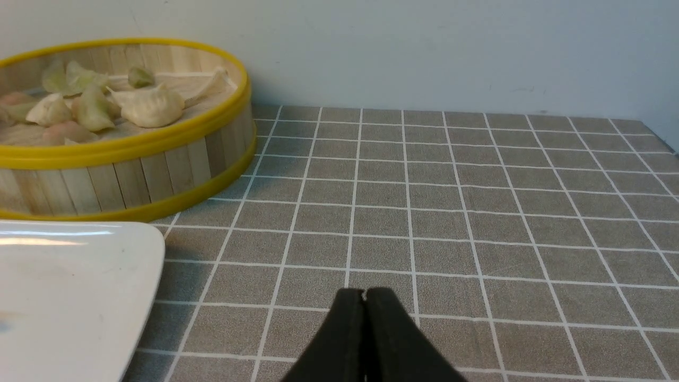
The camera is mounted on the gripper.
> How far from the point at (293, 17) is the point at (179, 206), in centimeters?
25.2 cm
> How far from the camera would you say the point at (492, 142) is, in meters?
0.492 m
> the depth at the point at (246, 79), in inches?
17.2 in
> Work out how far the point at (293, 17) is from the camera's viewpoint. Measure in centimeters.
51.9 cm
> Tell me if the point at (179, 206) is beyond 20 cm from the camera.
yes
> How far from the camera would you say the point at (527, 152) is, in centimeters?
47.8 cm
